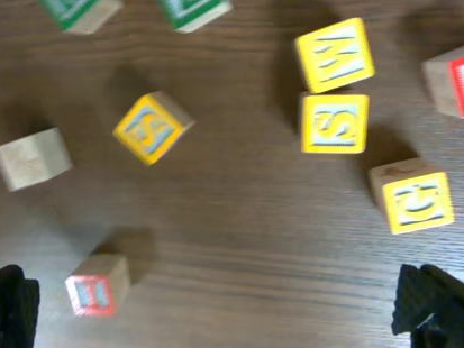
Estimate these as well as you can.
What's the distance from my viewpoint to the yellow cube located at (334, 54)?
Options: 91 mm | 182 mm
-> 182 mm
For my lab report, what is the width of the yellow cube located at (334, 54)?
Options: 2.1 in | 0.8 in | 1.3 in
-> 1.3 in
